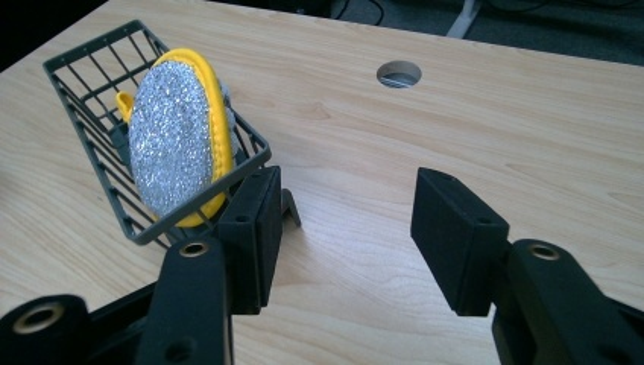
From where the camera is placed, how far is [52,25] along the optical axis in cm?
62.2

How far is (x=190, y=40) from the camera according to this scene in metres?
0.463

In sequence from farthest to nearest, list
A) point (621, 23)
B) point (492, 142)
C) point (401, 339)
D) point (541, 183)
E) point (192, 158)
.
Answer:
point (621, 23)
point (492, 142)
point (541, 183)
point (401, 339)
point (192, 158)

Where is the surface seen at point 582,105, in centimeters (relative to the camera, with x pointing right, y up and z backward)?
(25.3, 7.4, -31.8)

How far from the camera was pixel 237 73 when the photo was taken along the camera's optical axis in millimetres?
408

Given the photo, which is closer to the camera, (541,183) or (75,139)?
(541,183)

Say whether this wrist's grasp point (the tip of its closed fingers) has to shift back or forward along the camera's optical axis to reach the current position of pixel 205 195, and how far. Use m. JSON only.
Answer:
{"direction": "forward", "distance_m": 0.071}

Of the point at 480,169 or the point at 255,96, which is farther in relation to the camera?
the point at 255,96

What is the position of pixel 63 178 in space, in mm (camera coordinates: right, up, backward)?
(-273, 4, -346)

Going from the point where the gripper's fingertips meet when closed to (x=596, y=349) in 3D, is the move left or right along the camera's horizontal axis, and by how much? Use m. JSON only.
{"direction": "right", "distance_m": 0.030}

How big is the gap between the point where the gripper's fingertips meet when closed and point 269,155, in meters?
0.097

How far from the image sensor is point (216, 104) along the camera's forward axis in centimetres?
19.0

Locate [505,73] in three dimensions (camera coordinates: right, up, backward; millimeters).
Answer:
(198, 117, -354)

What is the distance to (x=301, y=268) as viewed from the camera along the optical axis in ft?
0.844

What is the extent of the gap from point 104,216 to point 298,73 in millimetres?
255

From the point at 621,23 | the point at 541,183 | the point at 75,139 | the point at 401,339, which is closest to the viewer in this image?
the point at 401,339

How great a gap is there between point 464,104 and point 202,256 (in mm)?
332

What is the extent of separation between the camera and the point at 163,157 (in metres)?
0.215

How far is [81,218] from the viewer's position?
312 millimetres

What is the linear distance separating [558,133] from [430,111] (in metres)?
0.115

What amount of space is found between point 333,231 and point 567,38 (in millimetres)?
1520

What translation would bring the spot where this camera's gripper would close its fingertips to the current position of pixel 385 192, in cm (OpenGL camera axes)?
(4.7, -0.2, -17.6)

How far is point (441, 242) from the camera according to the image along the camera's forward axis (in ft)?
0.289

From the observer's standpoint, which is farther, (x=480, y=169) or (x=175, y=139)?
(x=480, y=169)

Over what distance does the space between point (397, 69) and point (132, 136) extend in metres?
0.295

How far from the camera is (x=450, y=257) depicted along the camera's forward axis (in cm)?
8.3

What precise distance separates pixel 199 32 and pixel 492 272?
0.507m
